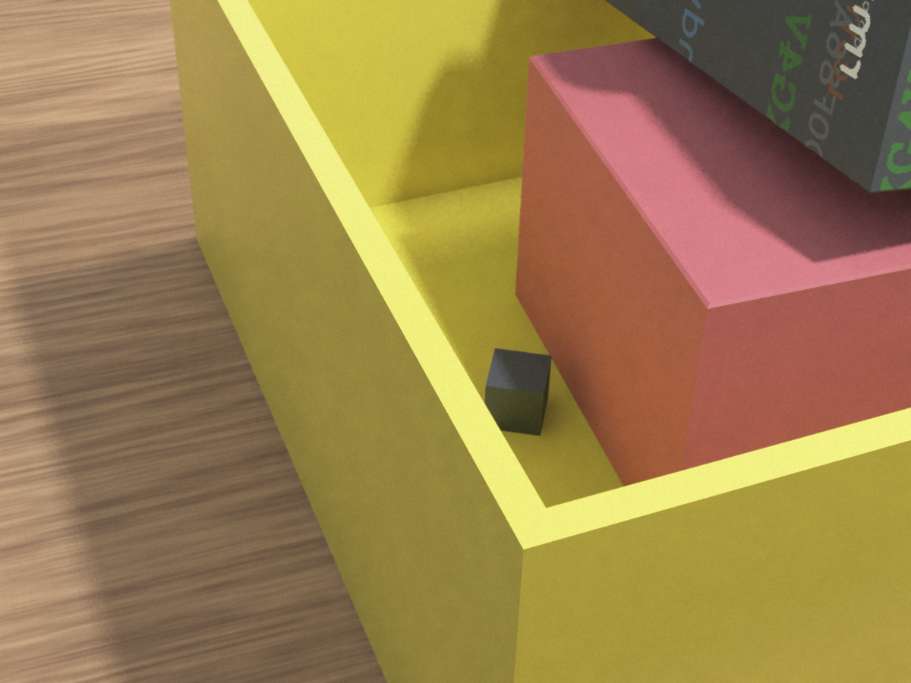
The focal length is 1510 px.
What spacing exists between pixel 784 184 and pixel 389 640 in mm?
147

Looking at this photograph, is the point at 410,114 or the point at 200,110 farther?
the point at 410,114

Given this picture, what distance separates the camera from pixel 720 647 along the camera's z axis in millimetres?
278

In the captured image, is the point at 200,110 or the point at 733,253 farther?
the point at 200,110

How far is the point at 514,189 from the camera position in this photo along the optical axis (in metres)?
0.519

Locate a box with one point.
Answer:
(701, 265)

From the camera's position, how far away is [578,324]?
421mm

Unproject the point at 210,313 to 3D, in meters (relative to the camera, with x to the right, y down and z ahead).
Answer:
(-0.076, -0.009, 0.470)

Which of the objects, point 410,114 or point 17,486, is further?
point 410,114

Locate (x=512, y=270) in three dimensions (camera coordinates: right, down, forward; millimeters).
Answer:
(18, -23, 484)

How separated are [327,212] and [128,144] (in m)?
0.250

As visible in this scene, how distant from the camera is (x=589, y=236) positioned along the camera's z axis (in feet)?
1.311

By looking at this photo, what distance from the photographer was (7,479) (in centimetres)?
41.4

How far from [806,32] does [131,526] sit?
213 mm

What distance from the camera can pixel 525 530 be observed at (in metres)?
0.241

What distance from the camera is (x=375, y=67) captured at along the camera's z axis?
0.475 metres

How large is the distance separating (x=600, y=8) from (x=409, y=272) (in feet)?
0.352

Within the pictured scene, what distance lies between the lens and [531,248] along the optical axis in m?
0.449
